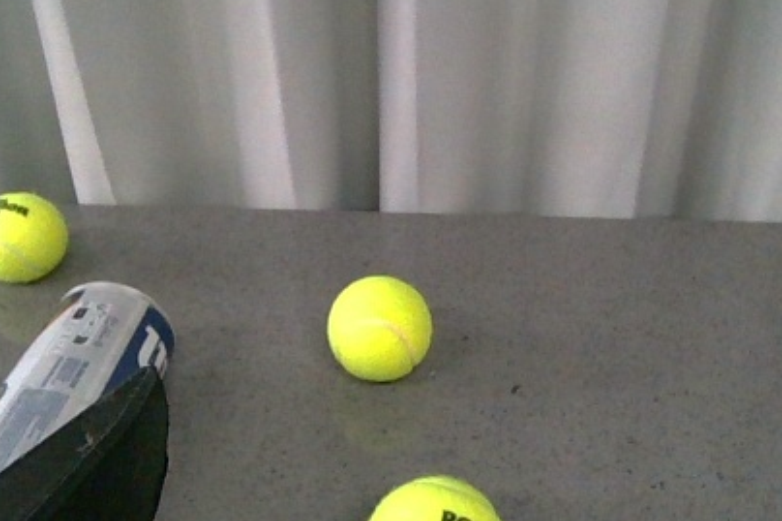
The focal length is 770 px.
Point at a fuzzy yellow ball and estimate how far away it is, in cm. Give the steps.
Position in the image: (18, 231)
Edge pixels: (17, 192), (17, 281)
Apparent size = 281 − 192 = 89 px
Actual size ≈ 6.8 cm
Distance from the camera = focal length × actual size / apparent size = 770 × 6.8 / 89 = 58.8 cm
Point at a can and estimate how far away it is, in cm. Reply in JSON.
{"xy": [109, 332], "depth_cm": 43.6}
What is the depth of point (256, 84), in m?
0.65
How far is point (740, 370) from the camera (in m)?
0.52
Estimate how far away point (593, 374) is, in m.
0.52
